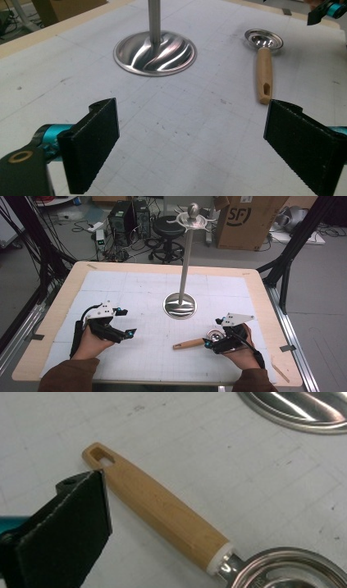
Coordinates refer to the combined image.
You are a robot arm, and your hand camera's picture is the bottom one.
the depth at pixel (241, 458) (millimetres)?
202 millimetres
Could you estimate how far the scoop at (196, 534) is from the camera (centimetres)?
16 centimetres
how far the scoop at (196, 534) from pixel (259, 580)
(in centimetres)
4 centimetres
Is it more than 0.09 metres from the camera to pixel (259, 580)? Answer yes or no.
yes
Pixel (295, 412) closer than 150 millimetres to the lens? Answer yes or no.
no
